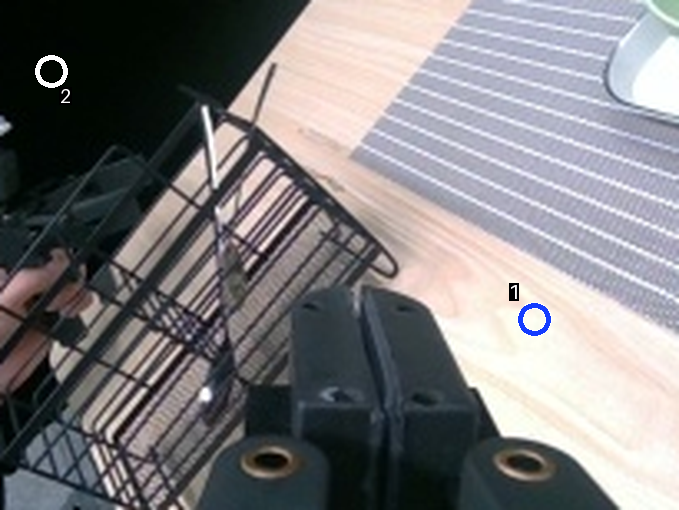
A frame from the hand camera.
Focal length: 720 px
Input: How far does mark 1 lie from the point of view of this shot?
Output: I'd estimate 35.2 cm.
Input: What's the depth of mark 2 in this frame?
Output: That's 112.4 cm.
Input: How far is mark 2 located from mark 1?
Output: My estimate is 100.3 cm.
